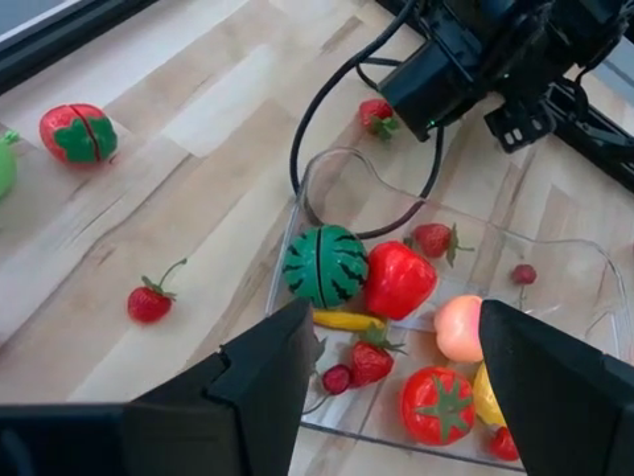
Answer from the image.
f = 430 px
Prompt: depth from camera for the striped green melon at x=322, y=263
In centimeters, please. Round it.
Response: 29 cm.

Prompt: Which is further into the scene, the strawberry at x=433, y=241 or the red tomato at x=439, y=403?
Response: The strawberry.

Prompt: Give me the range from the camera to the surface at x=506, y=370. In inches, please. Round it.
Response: 3 in.

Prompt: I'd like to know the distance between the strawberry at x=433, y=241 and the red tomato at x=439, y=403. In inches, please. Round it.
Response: 6 in.

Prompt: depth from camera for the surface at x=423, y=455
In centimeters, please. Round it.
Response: 31 cm.

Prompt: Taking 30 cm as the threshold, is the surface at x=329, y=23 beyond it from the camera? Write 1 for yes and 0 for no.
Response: 1

